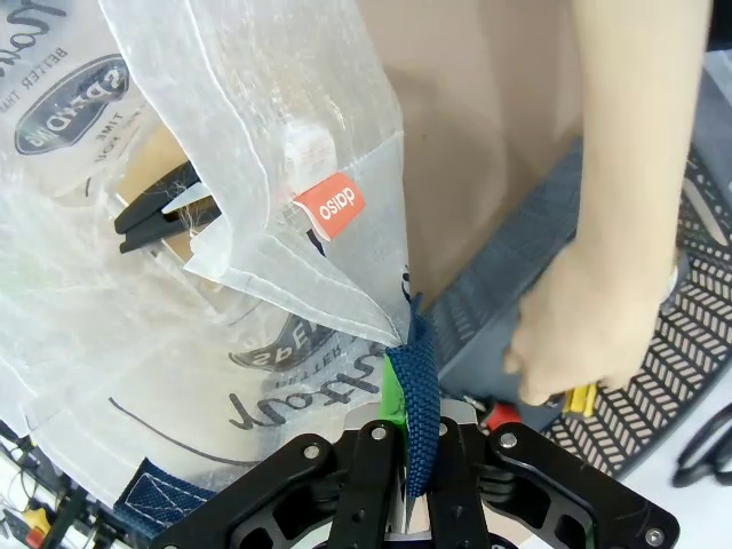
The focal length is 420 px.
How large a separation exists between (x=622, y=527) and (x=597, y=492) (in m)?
0.012

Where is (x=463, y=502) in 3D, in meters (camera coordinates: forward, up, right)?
(0.077, -0.046, 0.019)

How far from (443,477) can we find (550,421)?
372 mm

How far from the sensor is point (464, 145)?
32.6 cm

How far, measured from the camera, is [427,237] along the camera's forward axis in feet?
1.138

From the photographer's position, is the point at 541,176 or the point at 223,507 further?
the point at 541,176

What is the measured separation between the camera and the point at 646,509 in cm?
6.4

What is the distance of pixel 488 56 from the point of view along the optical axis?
12.00 inches

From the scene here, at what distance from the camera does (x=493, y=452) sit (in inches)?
3.67

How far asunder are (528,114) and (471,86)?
5.5cm

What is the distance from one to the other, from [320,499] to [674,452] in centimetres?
57.3

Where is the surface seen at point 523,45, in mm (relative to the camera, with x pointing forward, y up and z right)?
(300, 204, 130)

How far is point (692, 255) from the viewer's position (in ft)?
1.166

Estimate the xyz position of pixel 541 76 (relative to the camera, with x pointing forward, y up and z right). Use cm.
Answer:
(30.7, 17.8, 14.6)

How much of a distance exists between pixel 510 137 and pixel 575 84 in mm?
84

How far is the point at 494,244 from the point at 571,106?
0.145 m

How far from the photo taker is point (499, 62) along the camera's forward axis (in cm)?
30.6

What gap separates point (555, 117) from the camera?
317 millimetres

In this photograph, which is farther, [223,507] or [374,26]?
[374,26]

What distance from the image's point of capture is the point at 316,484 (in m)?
0.092
